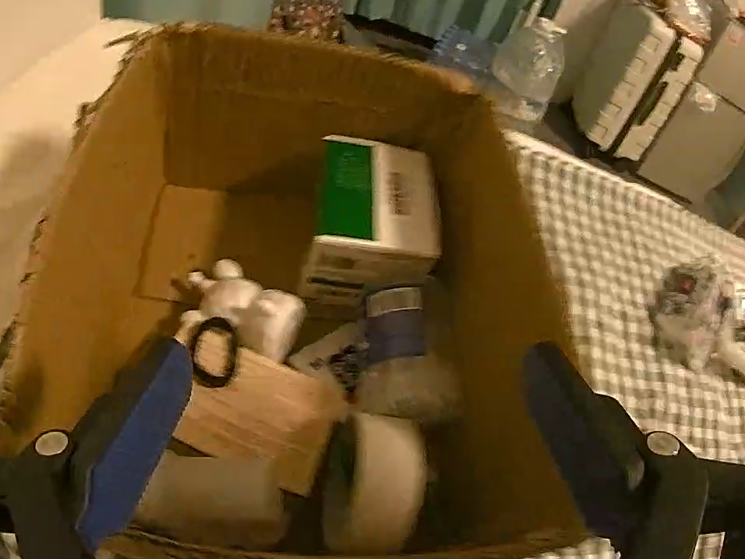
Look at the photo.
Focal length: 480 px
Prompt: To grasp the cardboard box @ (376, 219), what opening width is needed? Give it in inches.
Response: 3.0

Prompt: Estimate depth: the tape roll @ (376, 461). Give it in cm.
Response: 19.7

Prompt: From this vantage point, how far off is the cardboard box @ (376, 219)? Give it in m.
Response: 0.289

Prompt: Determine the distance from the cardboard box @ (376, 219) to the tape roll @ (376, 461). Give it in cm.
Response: 14.3

